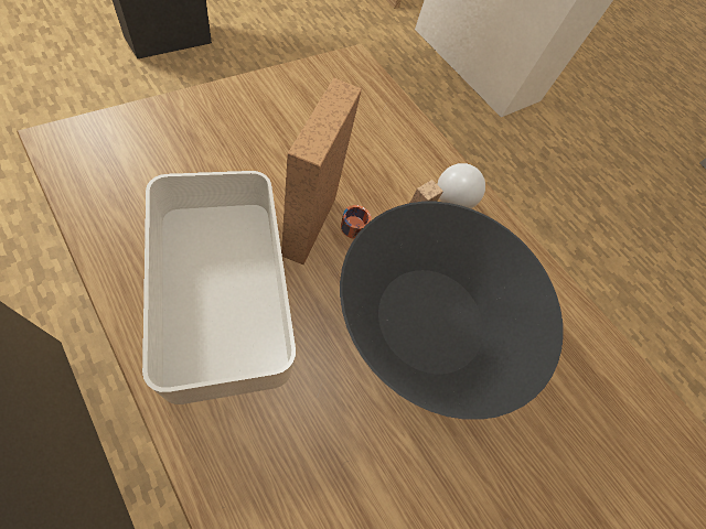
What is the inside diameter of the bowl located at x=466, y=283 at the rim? 24.7 centimeters
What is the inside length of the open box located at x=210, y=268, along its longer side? 23.4 centimeters
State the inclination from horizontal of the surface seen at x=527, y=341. 52°
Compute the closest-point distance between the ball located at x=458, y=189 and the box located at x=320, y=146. 14.3 centimeters
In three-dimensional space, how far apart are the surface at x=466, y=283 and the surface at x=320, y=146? 27.8 centimeters
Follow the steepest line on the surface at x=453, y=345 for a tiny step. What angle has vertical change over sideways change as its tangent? 0°
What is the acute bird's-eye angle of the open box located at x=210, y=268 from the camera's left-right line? 78°
